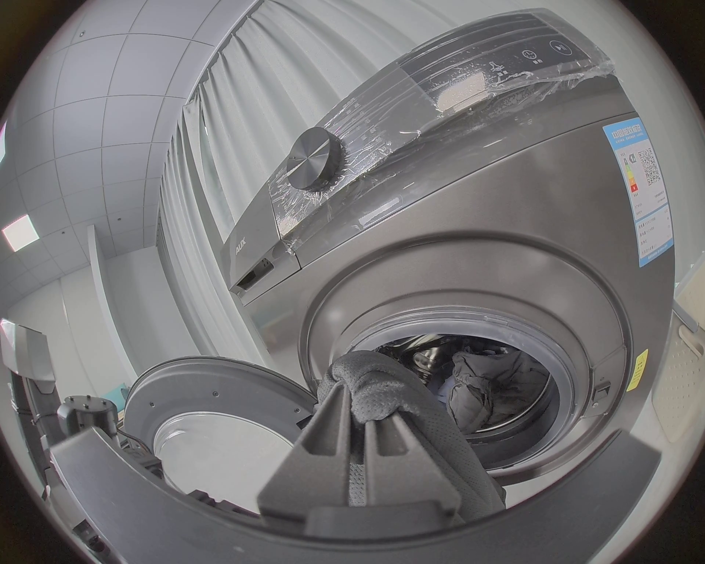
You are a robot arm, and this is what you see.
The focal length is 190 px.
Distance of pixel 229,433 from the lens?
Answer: approximately 21.8 cm
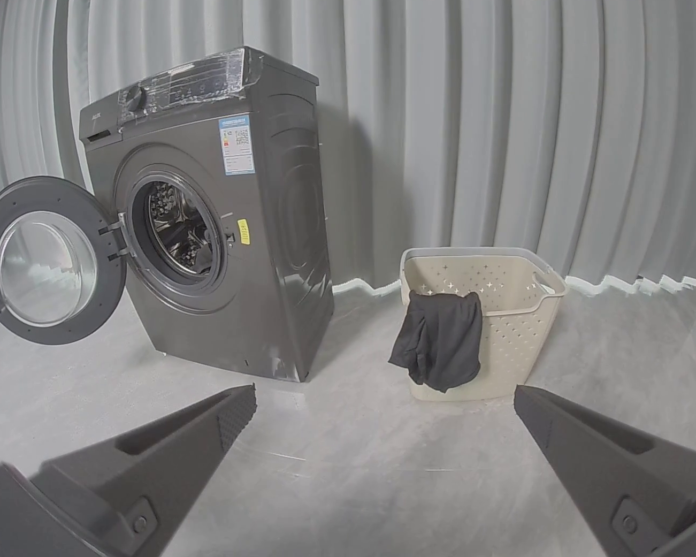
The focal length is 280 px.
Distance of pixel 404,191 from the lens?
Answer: approximately 105.7 cm
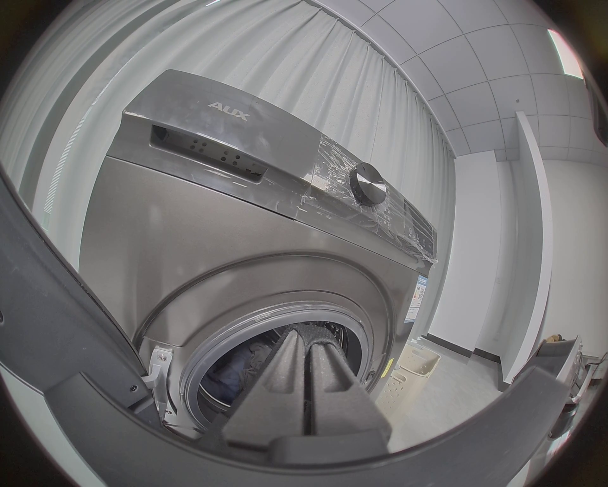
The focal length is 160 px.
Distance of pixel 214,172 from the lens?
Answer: approximately 13.4 cm
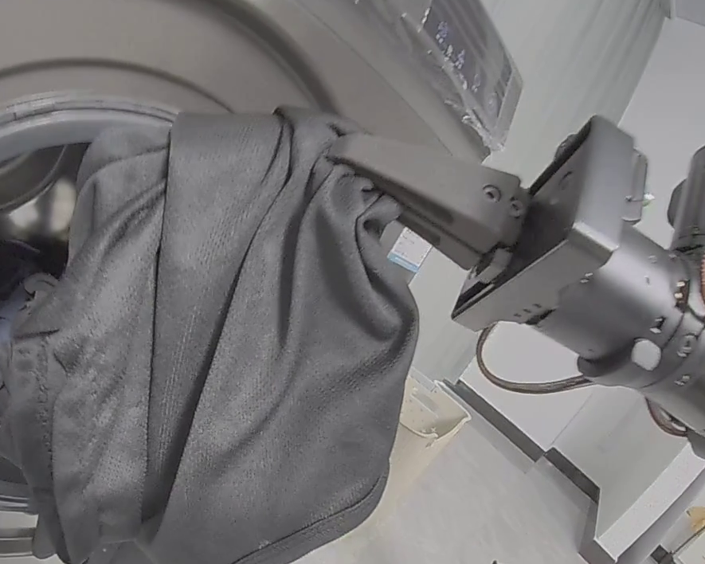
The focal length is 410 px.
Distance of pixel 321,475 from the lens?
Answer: approximately 14.7 cm
